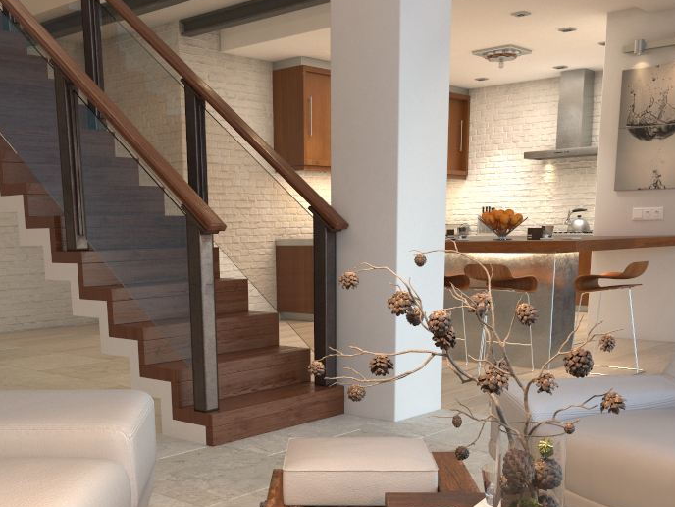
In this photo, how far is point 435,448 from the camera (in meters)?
3.96

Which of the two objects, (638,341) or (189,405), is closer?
(189,405)

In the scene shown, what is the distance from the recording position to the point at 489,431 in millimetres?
4302

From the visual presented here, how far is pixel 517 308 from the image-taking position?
1.41 meters

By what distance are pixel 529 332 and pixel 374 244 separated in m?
2.21

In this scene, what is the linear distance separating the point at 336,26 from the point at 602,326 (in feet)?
15.1

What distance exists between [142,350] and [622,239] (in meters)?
3.60

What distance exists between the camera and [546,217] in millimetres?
11537

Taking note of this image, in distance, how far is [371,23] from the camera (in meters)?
4.61

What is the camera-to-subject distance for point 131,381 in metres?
4.38

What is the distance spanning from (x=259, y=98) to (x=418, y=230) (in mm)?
5532

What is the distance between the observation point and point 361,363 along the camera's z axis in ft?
15.4

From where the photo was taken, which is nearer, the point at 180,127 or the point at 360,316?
the point at 360,316

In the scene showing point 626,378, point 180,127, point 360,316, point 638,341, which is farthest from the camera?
point 638,341

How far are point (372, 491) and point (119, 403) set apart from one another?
0.85 meters

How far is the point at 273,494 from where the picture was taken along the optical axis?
226 cm

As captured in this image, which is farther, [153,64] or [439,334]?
[153,64]

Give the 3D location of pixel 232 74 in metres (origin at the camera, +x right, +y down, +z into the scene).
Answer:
(-1.12, -1.84, 9.51)

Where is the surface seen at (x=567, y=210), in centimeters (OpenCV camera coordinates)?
(289, -50, 1135)

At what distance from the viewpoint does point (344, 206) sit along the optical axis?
474 cm

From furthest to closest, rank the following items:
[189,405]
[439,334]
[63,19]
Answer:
1. [63,19]
2. [189,405]
3. [439,334]

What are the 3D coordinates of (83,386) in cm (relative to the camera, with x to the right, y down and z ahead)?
(-172, 88, 567)

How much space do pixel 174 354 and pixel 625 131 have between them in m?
5.18
